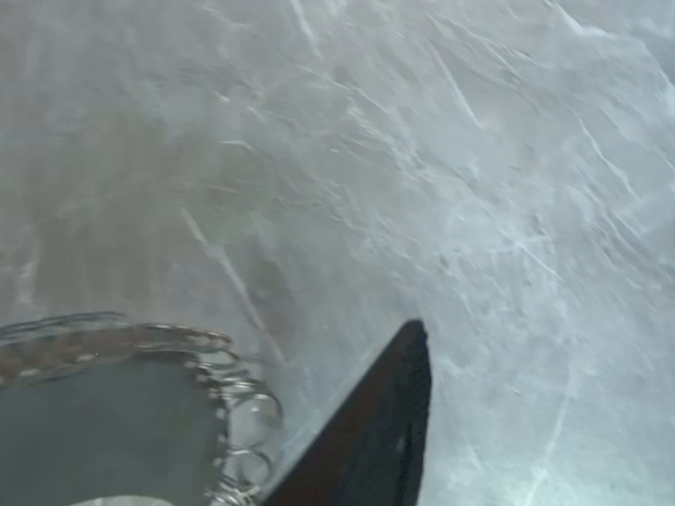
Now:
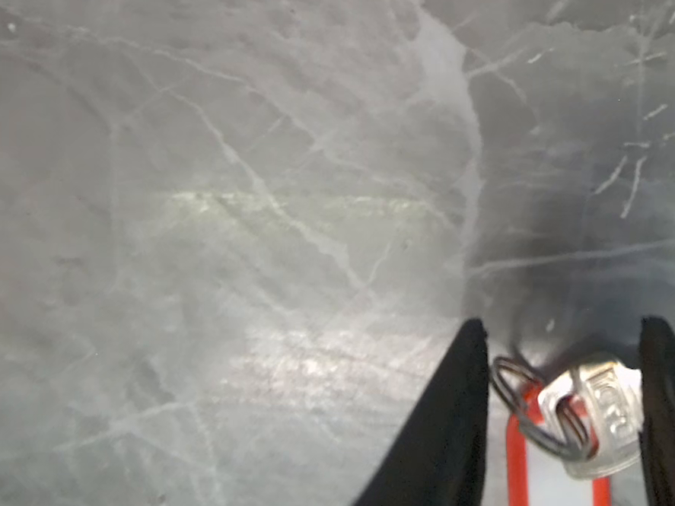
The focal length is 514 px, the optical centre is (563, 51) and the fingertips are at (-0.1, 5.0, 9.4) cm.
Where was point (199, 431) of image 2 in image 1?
[551, 252]
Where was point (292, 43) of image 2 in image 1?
[616, 91]
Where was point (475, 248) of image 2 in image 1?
out of view
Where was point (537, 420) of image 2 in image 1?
out of view
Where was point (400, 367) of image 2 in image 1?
[645, 232]
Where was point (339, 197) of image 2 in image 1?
[626, 153]
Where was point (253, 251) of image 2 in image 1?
[588, 172]
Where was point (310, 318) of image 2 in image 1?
[607, 204]
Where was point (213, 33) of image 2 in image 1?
[586, 86]
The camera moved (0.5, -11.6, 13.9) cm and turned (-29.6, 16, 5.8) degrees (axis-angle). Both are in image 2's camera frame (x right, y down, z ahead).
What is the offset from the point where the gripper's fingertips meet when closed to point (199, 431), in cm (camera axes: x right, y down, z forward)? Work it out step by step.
In image 1: (551, 252)
Lens distortion: small
With the camera's turn undone = (551, 252) rotated by (29.6, -16, -5.8) degrees = (412, -15)
Parallax in y = -15 - 431 = -446 px
Pixels from centre = -15 - 51 = -66 px
Depth = (focal length * move down - pixels from centre * move ahead) / parallax = (514 * (-11.6) - (-66) * 13.9) / (-446) = (-5962.4 - (-917.4)) / (-446) = -5045 / (-446) = 11.3 cm
Right of the camera ~ -8.0 cm
Down from the camera ~ 7.9 cm
Offset = (right, down, depth) - fingertips = (-8.0, 7.9, 11.3) - (-0.1, 5.0, 9.4) = (-7.9, 2.9, 1.9) cm
Would closing now pinch that exact spot? no
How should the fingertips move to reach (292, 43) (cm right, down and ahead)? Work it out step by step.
In image 1: (616, 91)
Lens distortion: small
With the camera's turn undone = (616, 91) rotated by (29.6, -16, -5.8) degrees = (455, -191)
Parallax in y = -191 - 43 = -234 px
Pixels from centre = -191 - 51 = -242 px
Depth = (focal length * move down - pixels from centre * move ahead) / parallax = (514 * (-11.6) - (-242) * 13.9) / (-234) = (-5962.4 - (-3363.8)) / (-234) = -2598.6 / (-234) = 11.1 cm
Right of the camera = (x - centre x) * depth / focal length = (292 - 563) * 11.1 / 514 = -5.9 cm
Down from the camera = (y - centre y) * depth / focal length = (43 - 51) * 11.1 / 514 = -0.2 cm
Offset = (right, down, depth) - fingertips = (-5.9, -0.2, 11.1) - (-0.1, 5.0, 9.4) = (-5.8, -5.2, 1.7) cm
Would closing now pinch that exact spot? no
